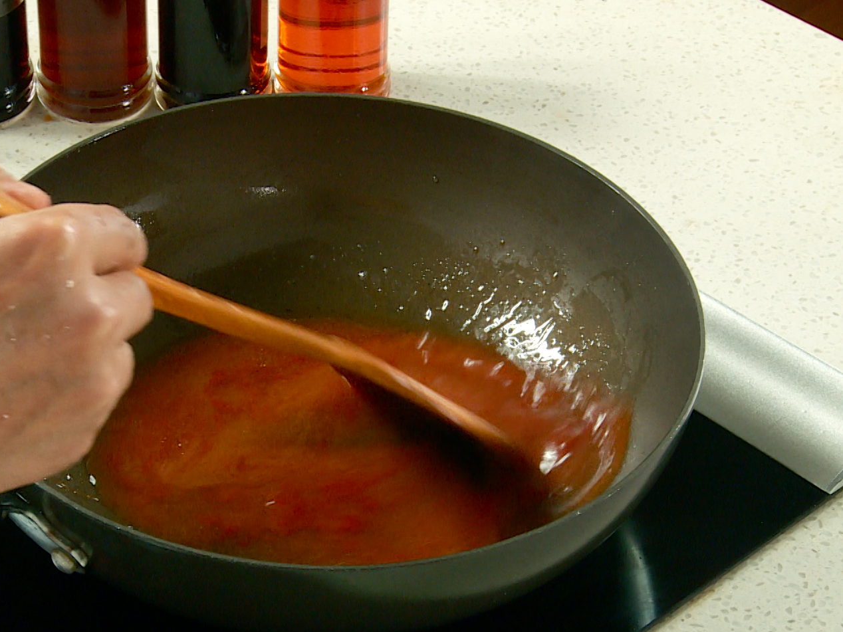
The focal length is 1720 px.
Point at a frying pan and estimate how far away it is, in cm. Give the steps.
Position in the image: (381, 266)
Endpoints: (6, 499), (690, 282)
Size in the image = sqrt((690 - 6)^2 + (499 - 282)^2) = 718 px
Real size ≈ 30.3 cm
Depth = focal length * real size / size in the image = 1720 * 30.3 / 718 = 72.6 cm
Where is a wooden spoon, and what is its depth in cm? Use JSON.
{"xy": [240, 318], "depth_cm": 63.2}
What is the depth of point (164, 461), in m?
0.67
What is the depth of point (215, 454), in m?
0.68
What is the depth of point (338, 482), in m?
0.67
